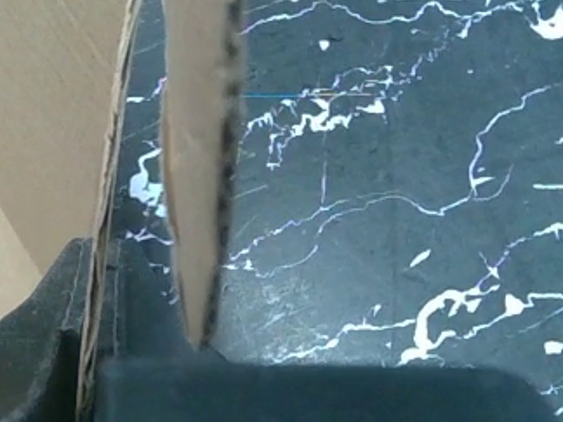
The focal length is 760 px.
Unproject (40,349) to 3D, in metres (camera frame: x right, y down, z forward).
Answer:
(-0.028, 0.016, 0.085)

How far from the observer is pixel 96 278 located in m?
0.116

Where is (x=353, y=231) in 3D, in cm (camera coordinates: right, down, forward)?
(2.8, 0.8, 32.7)

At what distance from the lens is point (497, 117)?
0.341 meters

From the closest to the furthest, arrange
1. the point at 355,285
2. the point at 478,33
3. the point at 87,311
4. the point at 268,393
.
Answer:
the point at 268,393 < the point at 87,311 < the point at 355,285 < the point at 478,33

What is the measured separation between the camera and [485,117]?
34.1 centimetres

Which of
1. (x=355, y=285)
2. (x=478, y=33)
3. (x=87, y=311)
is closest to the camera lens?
(x=87, y=311)

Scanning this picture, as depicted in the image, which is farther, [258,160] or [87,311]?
[258,160]

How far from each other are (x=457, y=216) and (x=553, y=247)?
0.038 meters

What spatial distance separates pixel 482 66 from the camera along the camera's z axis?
13.62 inches

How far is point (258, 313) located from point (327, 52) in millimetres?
120

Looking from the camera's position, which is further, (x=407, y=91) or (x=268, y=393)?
(x=407, y=91)

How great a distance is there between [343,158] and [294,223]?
35 mm

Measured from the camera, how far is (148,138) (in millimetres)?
332

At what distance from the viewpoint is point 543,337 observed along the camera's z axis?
32.2 cm

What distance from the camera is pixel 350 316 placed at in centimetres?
32.0

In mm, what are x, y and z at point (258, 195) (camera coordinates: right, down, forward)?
(-11, -7, 328)

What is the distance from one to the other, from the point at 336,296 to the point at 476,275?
0.057 m

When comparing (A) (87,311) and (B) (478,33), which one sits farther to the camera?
(B) (478,33)

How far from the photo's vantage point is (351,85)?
34.1 centimetres

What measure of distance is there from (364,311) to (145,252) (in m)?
0.093

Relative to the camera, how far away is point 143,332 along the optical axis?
0.095 m
